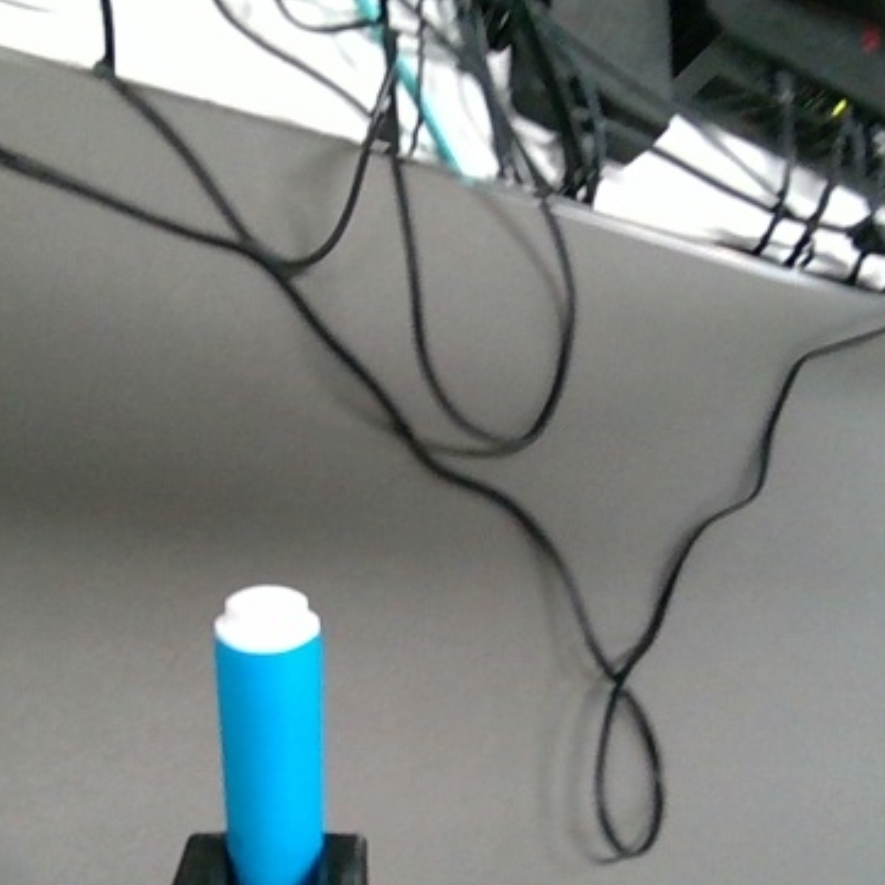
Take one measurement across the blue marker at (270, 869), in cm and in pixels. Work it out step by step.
Physical size ~ 1.3 cm
Edges: (232, 871), (318, 867)
Size in the image = sqrt((318 - 232)**2 + (871 - 867)**2) = 86 px
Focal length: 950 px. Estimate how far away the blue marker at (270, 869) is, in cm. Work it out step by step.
Depth = focal length * physical size / size in the image = 950 * 1.3 / 86 = 14.4 cm
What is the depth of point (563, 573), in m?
0.414
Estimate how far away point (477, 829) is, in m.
0.363
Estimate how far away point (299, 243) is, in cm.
39.9
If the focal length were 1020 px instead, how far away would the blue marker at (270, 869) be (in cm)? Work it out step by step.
Depth = focal length * physical size / size in the image = 1020 * 1.3 / 86 = 15.4 cm
